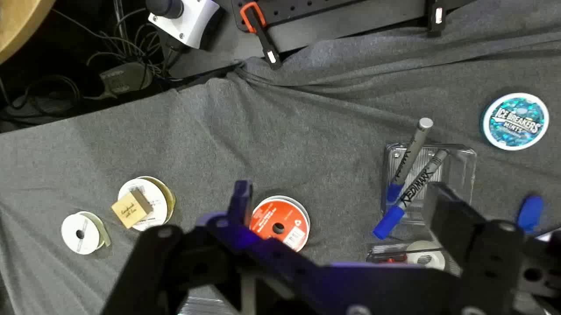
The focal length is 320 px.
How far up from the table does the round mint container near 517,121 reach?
1.9 cm
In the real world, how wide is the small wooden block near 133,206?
6.1 cm
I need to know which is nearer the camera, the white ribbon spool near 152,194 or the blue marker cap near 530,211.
the blue marker cap
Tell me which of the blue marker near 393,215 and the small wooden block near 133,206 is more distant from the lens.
the small wooden block
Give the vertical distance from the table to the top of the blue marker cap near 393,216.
12.2 cm
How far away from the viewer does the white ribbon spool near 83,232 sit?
62.8 cm
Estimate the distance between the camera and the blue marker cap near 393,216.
40.6 cm
